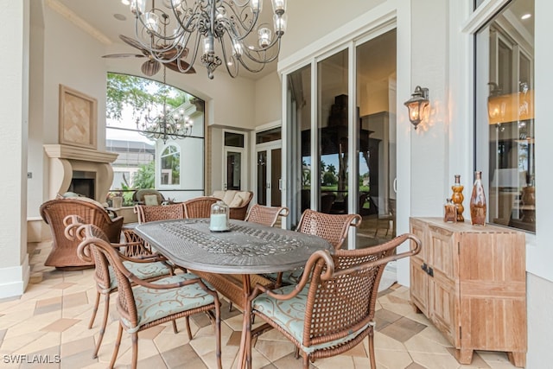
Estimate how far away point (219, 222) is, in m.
2.05
